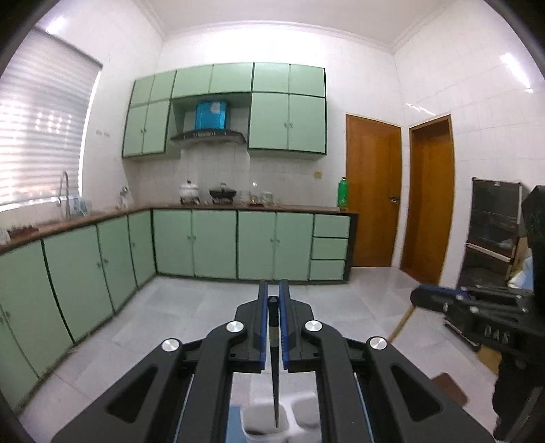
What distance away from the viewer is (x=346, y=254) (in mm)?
2042

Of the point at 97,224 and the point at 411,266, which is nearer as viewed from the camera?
the point at 97,224

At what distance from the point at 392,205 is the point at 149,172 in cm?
328.7

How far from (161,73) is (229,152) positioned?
138.7 centimetres

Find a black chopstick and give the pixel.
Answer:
(275, 367)

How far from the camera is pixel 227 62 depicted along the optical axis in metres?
2.02

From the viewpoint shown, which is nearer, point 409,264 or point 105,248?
point 105,248

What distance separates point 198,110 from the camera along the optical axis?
1940mm

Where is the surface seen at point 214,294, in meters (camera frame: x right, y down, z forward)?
(-0.541, 0.583, 1.832)

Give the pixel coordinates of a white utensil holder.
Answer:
(304, 413)

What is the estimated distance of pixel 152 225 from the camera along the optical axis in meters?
1.95

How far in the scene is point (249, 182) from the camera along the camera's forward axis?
2403 millimetres

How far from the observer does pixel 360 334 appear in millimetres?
1280

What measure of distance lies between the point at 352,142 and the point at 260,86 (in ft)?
4.26

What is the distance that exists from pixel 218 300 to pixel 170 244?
2.652ft

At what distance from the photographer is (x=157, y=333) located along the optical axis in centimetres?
116.4

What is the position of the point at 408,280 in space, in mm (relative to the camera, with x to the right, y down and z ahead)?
(1680, 608, 2123)

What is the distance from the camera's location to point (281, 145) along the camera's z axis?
1.91 meters

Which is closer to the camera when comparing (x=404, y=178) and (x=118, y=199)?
(x=118, y=199)
